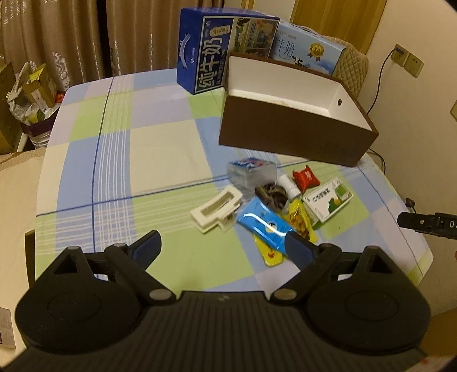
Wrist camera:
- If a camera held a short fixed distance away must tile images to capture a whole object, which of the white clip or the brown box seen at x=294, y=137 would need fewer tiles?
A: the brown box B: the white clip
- B: the white clip
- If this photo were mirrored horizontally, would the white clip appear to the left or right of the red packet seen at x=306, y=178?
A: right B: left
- A: right
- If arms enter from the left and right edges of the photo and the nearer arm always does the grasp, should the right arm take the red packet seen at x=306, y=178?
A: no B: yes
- B: yes
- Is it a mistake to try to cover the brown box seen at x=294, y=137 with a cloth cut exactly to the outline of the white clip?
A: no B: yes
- B: yes
